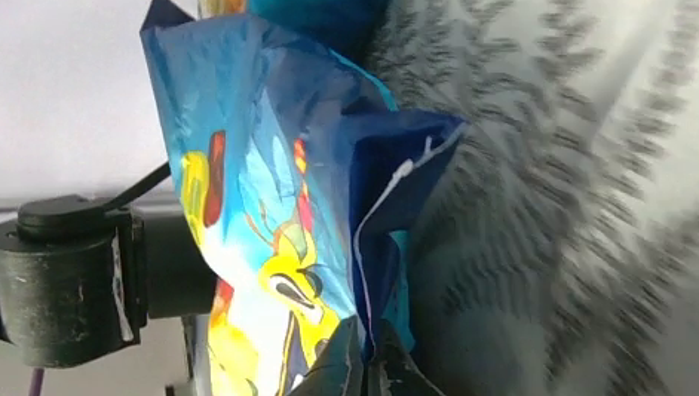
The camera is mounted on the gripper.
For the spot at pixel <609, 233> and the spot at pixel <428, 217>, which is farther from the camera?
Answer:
The spot at pixel <428, 217>.
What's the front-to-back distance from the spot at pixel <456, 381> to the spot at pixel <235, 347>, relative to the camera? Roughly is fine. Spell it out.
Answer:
Two inches.
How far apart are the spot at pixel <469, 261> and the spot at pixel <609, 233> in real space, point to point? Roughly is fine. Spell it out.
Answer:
Two inches.
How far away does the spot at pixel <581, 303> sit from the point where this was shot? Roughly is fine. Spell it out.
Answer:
Five inches.
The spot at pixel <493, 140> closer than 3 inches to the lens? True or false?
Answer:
False.
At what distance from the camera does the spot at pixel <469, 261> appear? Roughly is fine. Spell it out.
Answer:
Six inches.
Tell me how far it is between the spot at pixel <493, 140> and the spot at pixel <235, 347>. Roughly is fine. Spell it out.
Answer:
Five inches.
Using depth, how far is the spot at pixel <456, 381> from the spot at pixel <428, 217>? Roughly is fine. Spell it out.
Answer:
Two inches.
